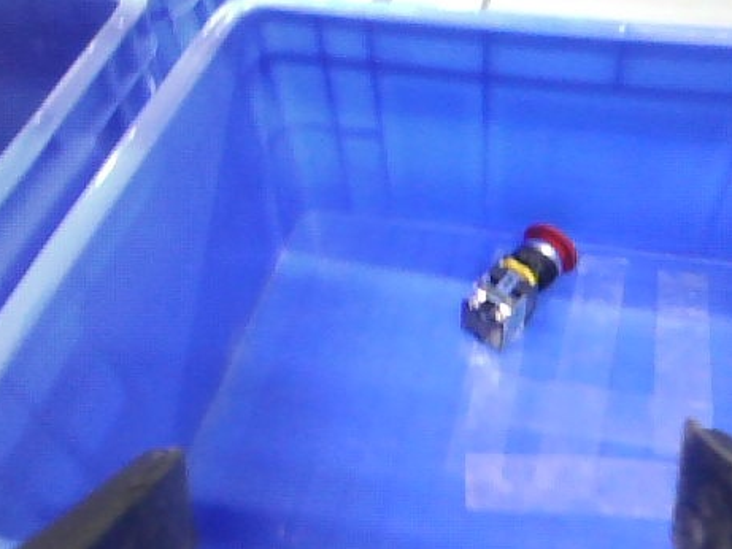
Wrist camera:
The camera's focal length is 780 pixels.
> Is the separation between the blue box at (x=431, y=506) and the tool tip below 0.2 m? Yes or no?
no
